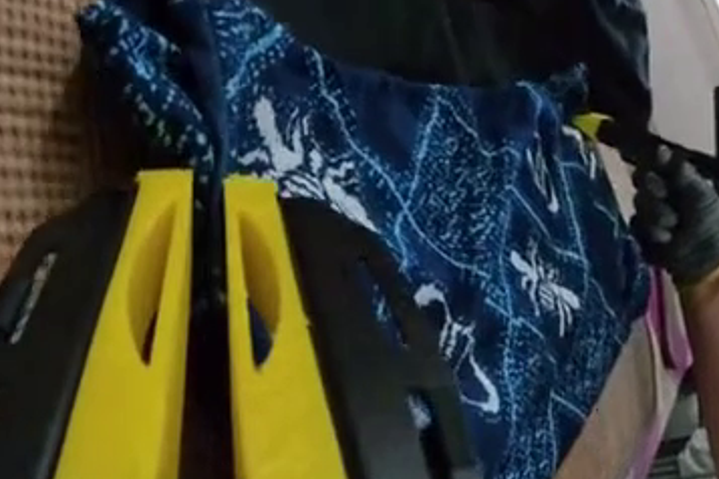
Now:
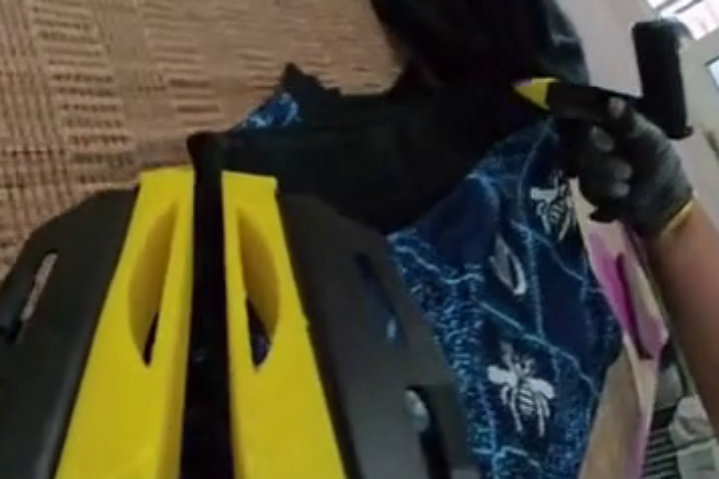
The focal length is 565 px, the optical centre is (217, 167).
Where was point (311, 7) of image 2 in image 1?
out of view
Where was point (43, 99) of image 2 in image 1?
out of view
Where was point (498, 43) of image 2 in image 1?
out of view
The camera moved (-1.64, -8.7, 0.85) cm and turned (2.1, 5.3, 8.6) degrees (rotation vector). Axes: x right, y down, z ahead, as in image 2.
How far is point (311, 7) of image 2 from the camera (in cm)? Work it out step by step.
Match in image 1: out of view, so can't triangulate
Depth by eye ≈ 43.5 cm
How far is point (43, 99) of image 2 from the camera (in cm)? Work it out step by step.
Match in image 1: out of view, so can't triangulate
Depth by eye ≈ 22.8 cm
